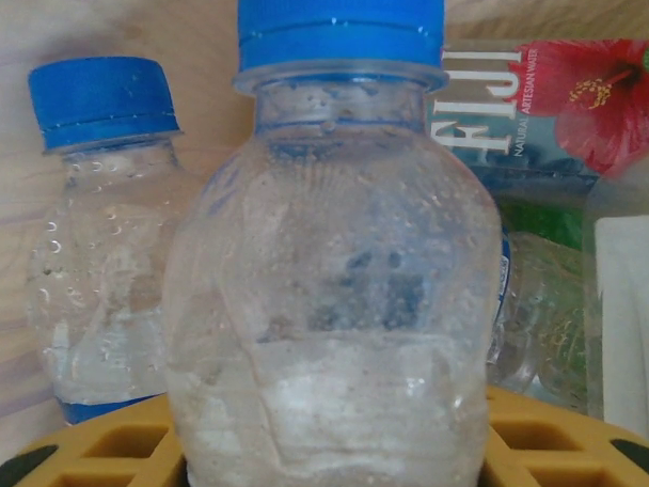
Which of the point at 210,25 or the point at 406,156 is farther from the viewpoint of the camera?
the point at 210,25

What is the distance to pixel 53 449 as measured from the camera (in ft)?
0.21

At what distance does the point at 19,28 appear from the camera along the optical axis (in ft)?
0.28

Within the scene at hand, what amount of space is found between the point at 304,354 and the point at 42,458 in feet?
0.15

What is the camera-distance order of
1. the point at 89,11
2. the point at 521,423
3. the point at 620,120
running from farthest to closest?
the point at 620,120 > the point at 89,11 > the point at 521,423

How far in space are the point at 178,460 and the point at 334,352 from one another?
3.1 centimetres

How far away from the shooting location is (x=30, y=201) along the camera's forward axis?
100 millimetres

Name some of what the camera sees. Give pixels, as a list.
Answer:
- clear blue-capped bottle [329,288]

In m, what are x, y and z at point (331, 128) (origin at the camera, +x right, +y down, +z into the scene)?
(0.001, -0.017, 0.062)

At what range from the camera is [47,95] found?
89 millimetres

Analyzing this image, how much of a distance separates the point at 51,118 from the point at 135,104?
1.8 centimetres

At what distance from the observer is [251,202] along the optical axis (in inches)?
2.37

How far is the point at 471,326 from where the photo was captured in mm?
57

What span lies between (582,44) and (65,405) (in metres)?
0.16

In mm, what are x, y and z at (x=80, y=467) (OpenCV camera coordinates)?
(-35, 32, 59)

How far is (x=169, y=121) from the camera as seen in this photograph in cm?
10.0

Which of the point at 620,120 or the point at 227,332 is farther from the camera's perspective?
the point at 620,120

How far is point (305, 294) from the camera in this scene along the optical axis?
2.06 inches
